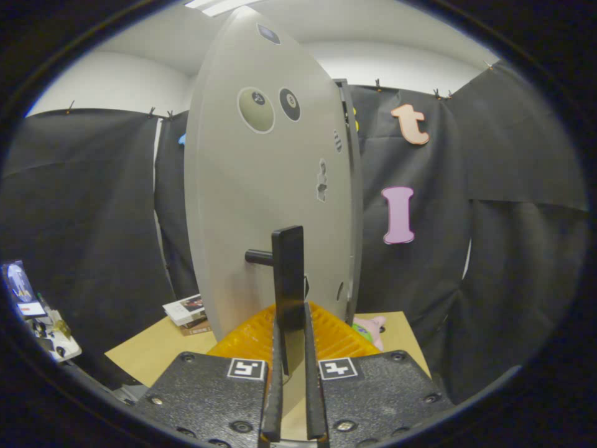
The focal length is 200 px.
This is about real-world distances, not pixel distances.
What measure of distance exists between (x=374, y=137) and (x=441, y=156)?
338 millimetres

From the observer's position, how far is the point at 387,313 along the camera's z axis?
2.726ft

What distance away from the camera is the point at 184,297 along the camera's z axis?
106.0cm

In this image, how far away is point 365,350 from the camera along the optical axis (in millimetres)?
82

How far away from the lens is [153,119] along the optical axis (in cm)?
86.1

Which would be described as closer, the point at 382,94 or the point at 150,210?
the point at 382,94

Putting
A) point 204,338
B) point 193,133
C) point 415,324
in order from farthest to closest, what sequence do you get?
point 415,324 → point 204,338 → point 193,133

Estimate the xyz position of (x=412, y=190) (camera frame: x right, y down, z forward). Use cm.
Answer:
(48.9, -16.7, 76.8)

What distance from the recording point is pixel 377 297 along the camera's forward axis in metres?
0.844

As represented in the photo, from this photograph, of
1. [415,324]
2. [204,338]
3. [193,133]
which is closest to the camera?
[193,133]

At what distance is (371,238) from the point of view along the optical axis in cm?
82.3

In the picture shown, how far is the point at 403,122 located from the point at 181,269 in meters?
1.470

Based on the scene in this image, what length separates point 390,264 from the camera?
2.683 feet

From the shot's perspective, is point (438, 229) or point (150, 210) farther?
point (150, 210)

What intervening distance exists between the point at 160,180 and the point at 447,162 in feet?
5.013

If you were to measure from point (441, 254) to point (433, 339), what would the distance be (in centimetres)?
60.0

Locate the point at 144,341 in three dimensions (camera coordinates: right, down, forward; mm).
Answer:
(-657, 571, 535)

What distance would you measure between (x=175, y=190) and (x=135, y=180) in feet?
0.880

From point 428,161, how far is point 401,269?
568mm

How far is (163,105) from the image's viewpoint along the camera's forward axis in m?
0.904

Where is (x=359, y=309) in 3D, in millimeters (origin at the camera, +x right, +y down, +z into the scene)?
(298, 465, 865)

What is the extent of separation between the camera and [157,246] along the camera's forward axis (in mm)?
979

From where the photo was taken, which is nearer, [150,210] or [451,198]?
[451,198]
